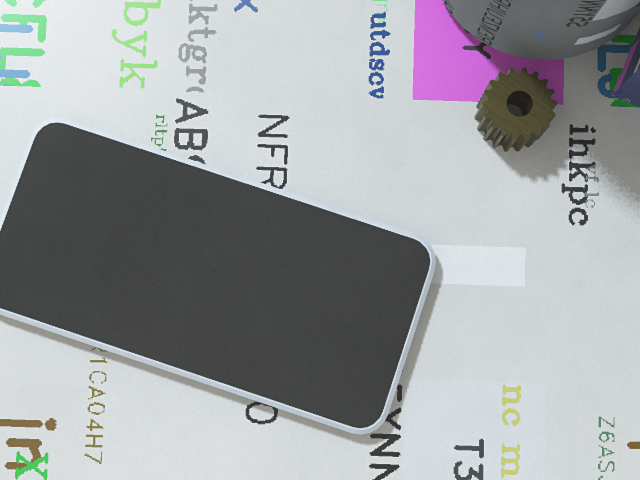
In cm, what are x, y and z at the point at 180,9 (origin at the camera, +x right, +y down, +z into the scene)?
(-4.8, -8.0, 41.9)

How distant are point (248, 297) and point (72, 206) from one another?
0.217ft

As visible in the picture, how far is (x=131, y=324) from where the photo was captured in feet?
1.304

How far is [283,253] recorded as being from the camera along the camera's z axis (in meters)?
0.400

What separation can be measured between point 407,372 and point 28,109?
158 mm

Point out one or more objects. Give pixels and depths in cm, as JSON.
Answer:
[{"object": "phone", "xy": [211, 275], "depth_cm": 39.9}]

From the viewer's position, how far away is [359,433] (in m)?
0.395

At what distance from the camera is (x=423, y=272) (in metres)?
0.399

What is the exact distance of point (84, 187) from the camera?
0.403m

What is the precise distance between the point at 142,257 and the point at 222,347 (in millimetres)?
40

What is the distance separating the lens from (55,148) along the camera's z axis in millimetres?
405

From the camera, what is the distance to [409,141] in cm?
41.3

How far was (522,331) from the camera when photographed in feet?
1.330

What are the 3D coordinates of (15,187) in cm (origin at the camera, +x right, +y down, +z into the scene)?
(-10.2, -1.8, 40.3)

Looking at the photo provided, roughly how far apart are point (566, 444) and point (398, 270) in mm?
80
